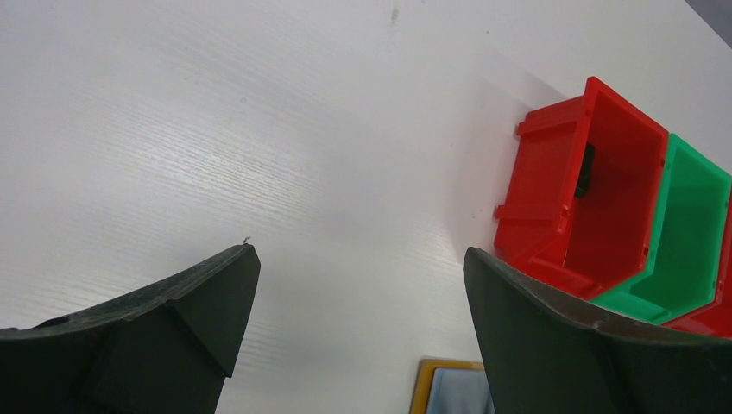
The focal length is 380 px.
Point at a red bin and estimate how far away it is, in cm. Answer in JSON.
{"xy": [593, 243], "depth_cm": 38.2}
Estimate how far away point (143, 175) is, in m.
0.25
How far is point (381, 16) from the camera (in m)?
0.32
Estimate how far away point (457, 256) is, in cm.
34.9
